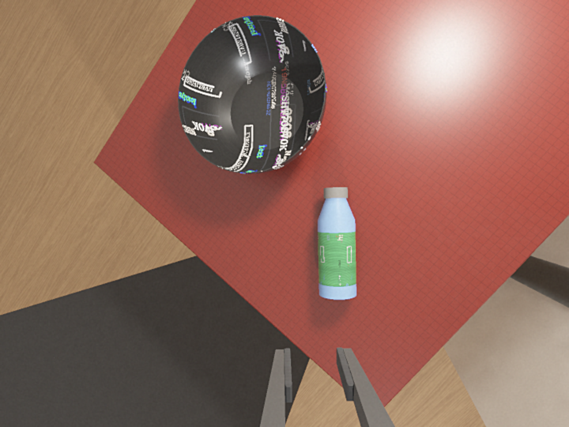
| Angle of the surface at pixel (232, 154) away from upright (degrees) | 39 |
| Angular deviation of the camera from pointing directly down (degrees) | 14 |
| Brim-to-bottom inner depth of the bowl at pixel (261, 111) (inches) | 2.9 |
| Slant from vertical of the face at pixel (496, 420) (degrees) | 0 |
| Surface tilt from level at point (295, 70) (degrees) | 44 |
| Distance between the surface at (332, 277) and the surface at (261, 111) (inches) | 9.6 |
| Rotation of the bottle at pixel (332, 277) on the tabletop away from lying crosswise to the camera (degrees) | 89 |
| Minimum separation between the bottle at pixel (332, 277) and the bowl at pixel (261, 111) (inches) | 2.1 |
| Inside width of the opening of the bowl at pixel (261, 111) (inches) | 7.1 |
